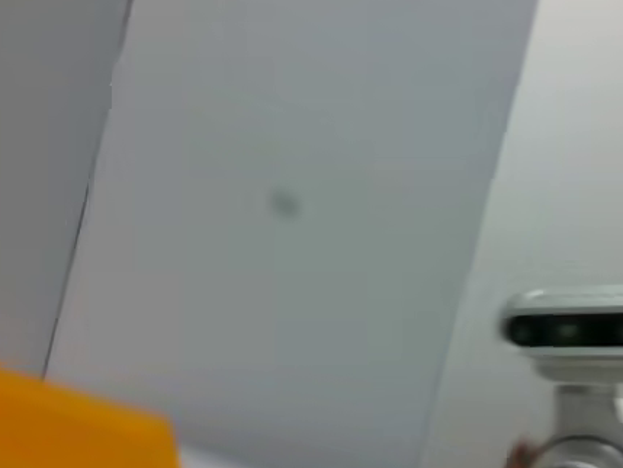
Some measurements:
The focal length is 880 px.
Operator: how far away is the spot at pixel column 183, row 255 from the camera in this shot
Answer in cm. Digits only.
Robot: 89.2
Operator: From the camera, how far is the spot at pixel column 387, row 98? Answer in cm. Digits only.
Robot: 89.6
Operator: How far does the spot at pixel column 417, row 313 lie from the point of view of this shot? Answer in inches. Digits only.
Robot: 35.7
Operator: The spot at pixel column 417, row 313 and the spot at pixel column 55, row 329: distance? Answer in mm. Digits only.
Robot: 369
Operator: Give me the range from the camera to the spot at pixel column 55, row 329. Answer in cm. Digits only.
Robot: 89.0
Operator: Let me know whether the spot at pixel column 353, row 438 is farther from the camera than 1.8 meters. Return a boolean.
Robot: false
